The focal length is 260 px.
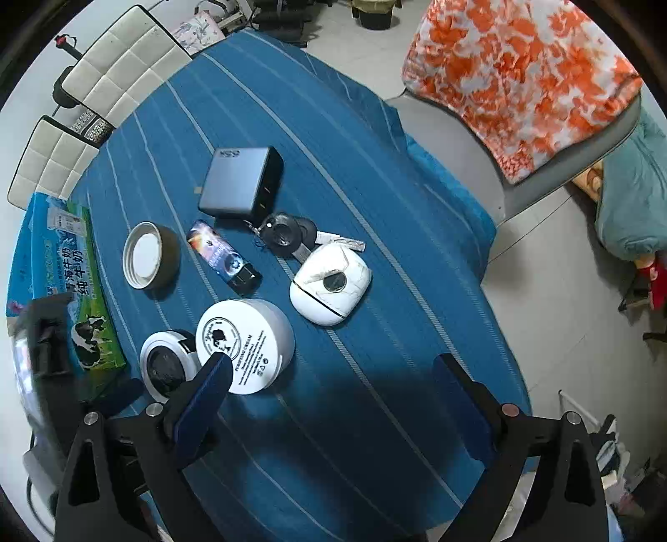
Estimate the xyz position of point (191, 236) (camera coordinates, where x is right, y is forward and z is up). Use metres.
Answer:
(-0.122, 0.198, 0.041)

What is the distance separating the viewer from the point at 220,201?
17.5 centimetres

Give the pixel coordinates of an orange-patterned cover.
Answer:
(521,75)

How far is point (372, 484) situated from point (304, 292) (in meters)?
0.181

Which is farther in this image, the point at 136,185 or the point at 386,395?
the point at 136,185

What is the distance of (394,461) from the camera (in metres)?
0.174

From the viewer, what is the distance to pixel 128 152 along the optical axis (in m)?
0.230

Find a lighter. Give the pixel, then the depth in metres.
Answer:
(223, 257), 0.192 metres

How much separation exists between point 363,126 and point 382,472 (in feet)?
0.983

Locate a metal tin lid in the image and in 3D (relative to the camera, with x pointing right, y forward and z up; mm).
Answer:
(146, 255), at (-174, 195, 26)

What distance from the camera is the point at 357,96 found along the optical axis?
0.381 m

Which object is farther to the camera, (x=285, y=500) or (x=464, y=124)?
(x=464, y=124)

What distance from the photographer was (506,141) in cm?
36.6

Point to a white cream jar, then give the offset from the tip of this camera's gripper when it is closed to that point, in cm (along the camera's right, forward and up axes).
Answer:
(244, 346), offset (-5.9, 3.0, -0.5)

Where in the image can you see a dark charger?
(242, 184)

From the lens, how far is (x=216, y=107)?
0.212 metres

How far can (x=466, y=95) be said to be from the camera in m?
0.375

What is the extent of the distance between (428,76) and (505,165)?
256mm

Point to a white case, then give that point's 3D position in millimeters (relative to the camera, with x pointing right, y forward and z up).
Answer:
(332, 284), at (0, 167, -1)

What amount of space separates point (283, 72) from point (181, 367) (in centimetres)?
30.6

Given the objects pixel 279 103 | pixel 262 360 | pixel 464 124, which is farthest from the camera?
pixel 464 124

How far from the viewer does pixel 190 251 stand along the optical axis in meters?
0.208

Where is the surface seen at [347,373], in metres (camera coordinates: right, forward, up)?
(0.012, 0.184, -0.068)
